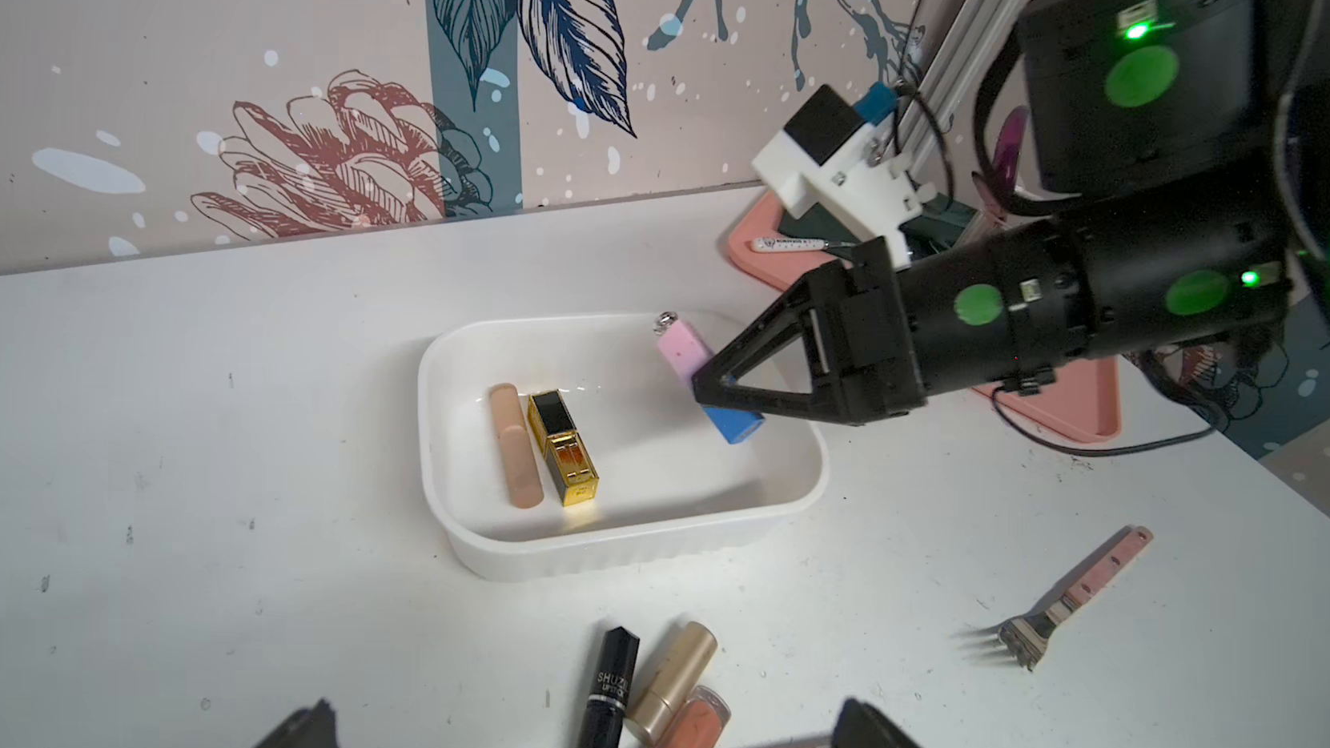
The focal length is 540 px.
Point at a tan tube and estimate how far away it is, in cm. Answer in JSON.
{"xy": [523, 478], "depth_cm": 35.0}
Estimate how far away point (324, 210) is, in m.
0.523
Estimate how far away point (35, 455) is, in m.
0.332
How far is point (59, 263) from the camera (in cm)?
45.8
